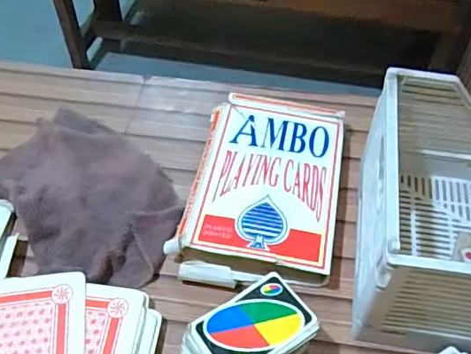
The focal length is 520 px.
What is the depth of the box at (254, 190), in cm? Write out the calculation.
Edges: (233, 93), (233, 288)
True size ~ 18.8 cm
Size in pixels = 288 - 93 = 195 px
Distance = focal length * true size / size in pixels = 520 * 18.8 / 195 = 50.1 cm
